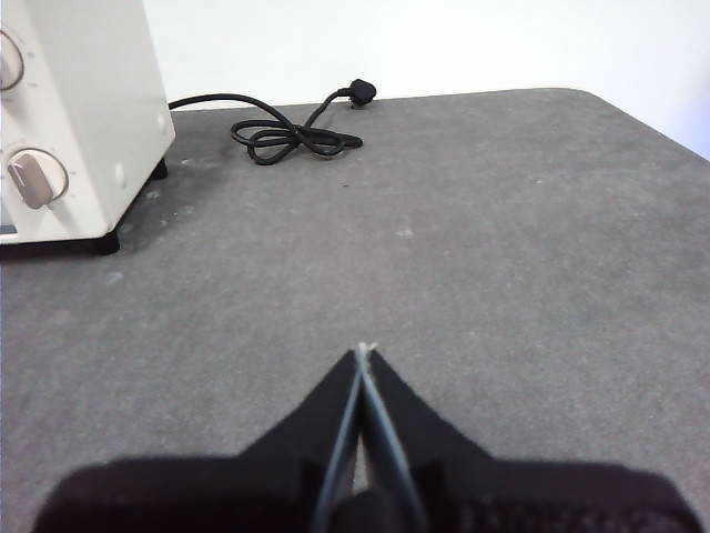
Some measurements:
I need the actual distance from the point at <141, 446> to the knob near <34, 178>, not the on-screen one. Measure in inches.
About 7.7 inches apart.
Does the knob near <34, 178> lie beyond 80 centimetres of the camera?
No
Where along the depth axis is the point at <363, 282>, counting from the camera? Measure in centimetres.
Close to 35.8 centimetres.
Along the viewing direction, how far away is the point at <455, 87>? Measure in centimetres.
Roughly 73.0 centimetres from the viewpoint.
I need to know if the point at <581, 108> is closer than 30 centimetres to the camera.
No
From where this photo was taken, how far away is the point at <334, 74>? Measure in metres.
0.705 metres or so.
